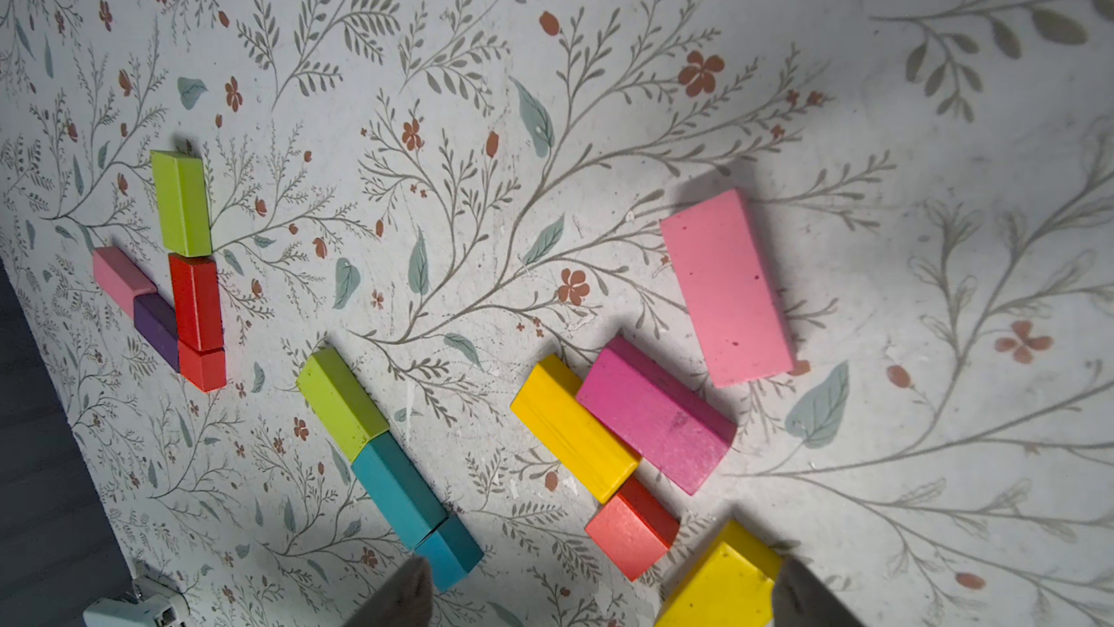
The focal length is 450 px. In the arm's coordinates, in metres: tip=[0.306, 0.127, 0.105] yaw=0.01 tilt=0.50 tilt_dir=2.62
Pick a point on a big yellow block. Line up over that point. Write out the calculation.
Big yellow block: pixel (602, 461)
Where the gripper would land: (704, 424)
Offset right in the image ≈ -0.043 m
Offset up in the image ≈ -0.025 m
Image right, in the arm's axes = (cos(yaw), sin(yaw)) = (cos(0.01), sin(0.01)) = (1.000, 0.010)
Image up, in the arm's axes = (-sin(yaw), cos(yaw)) = (-0.010, 1.000)
Move = offset right × image right + offset up × image up = -0.043 × (1.000, 0.010) + (-0.025) × (-0.010, 1.000) = (-0.043, -0.025) m
Target = tip + move = (0.306, 0.127) + (-0.043, -0.025) = (0.263, 0.102) m
Length of the move = √((-0.043)² + (-0.025)²) = 0.050 m
Lined up to begin with (within 0.02 m)? 0.050 ≥ 0.02, so no
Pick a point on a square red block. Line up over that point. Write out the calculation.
Square red block: pixel (633, 528)
Where the gripper would land: (704, 424)
Offset right in the image ≈ -0.029 m
Offset up in the image ≈ -0.051 m
Image right, in the arm's axes = (cos(yaw), sin(yaw)) = (cos(0.01), sin(0.01)) = (1.000, 0.010)
Image up, in the arm's axes = (-sin(yaw), cos(yaw)) = (-0.010, 1.000)
Move = offset right × image right + offset up × image up = -0.029 × (1.000, 0.010) + (-0.051) × (-0.010, 1.000) = (-0.028, -0.051) m
Target = tip + move = (0.306, 0.127) + (-0.028, -0.051) = (0.278, 0.076) m
Length of the move = √((-0.028)² + (-0.051)²) = 0.058 m
Lined up to begin with (within 0.02 m)? 0.058 ≥ 0.02, so no
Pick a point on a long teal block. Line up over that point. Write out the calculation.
Long teal block: pixel (405, 499)
Where the gripper would land: (704, 424)
Offset right in the image ≈ -0.167 m
Offset up in the image ≈ -0.077 m
Image right, in the arm's axes = (cos(yaw), sin(yaw)) = (cos(0.01), sin(0.01)) = (1.000, 0.010)
Image up, in the arm's axes = (-sin(yaw), cos(yaw)) = (-0.010, 1.000)
Move = offset right × image right + offset up × image up = -0.167 × (1.000, 0.010) + (-0.077) × (-0.010, 1.000) = (-0.166, -0.079) m
Target = tip + move = (0.306, 0.127) + (-0.166, -0.079) = (0.140, 0.048) m
Length of the move = √((-0.166)² + (-0.079)²) = 0.184 m
Lined up to begin with (within 0.02 m)? 0.184 ≥ 0.02, so no
